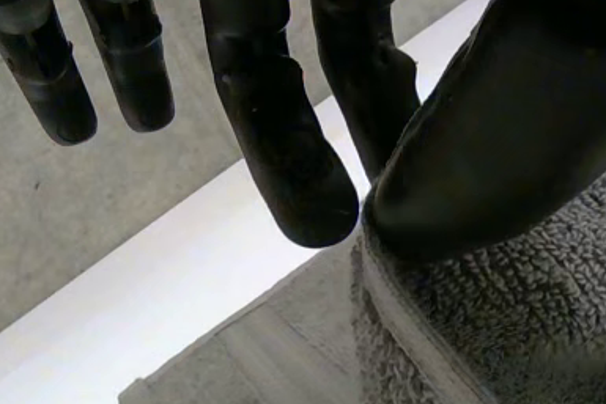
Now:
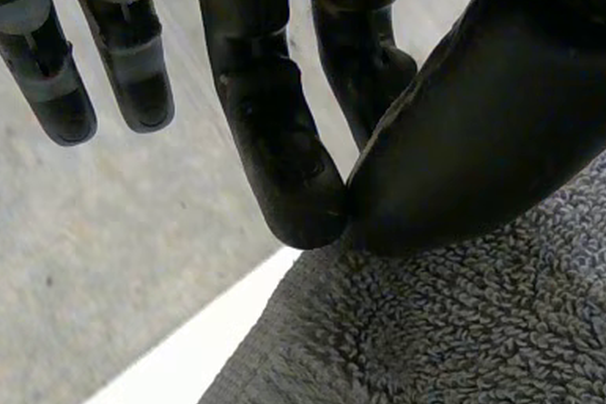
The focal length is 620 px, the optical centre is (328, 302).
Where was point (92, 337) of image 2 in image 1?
[71, 233]
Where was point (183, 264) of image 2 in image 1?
[147, 178]
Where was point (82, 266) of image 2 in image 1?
[64, 175]
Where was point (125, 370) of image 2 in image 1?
[98, 261]
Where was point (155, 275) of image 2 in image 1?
[123, 186]
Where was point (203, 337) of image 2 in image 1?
[161, 239]
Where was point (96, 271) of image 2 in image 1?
[75, 180]
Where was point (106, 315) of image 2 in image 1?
[83, 216]
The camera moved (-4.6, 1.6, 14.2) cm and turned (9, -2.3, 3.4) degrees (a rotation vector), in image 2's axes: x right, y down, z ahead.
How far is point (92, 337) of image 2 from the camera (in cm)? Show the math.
Same point in image 1: (71, 233)
Lens distortion: small
Corrected for the turn = (71, 233) rotated by (-9, 2.3, -3.4) degrees = (100, 345)
Shift in x = 100 − 92 = 8 px, too small to triangulate
Depth ≈ 53.3 cm
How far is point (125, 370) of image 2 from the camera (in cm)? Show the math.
Same point in image 1: (98, 261)
Lens distortion: small
Corrected for the turn = (98, 261) rotated by (-9, 2.3, -3.4) degrees = (126, 371)
Shift in x = 126 − 125 = 1 px, too small to triangulate
Depth ≈ 54.5 cm
